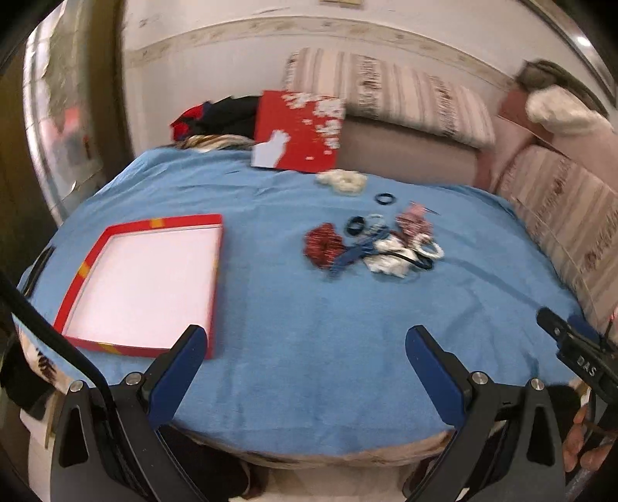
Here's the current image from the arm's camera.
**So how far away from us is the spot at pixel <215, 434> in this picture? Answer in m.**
0.194

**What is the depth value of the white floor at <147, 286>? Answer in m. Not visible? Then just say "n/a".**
0.302

